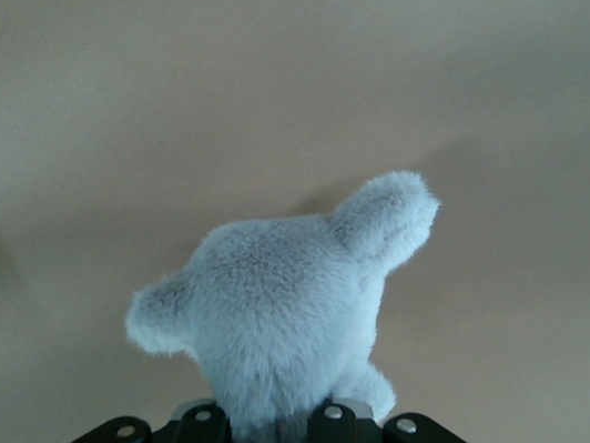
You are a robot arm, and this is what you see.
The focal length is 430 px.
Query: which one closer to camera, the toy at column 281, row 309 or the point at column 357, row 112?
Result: The toy at column 281, row 309, I think.
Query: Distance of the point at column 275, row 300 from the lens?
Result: It's about 12.2cm away.
